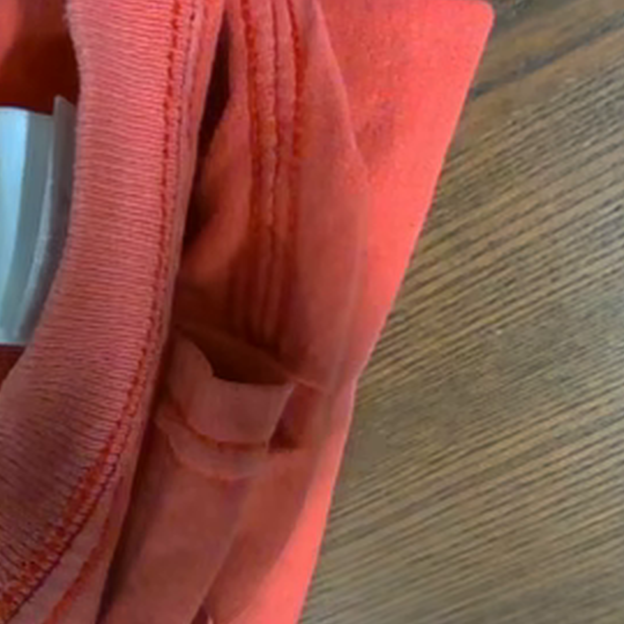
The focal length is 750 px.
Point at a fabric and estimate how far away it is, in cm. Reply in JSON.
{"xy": [116, 454], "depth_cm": 10.4}
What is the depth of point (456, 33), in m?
0.125
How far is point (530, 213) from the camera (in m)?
0.155
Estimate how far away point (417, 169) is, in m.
0.132
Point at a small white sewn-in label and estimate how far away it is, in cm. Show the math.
Position in the image: (19, 142)
Edge pixels: (0, 344), (24, 111)
Apparent span = sqrt((24 - 0)^2 + (344 - 111)^2) = 234 px
True span: about 3.3 cm
Depth = focal length * true span / apparent span = 750 * 3.3 / 234 = 10.6 cm
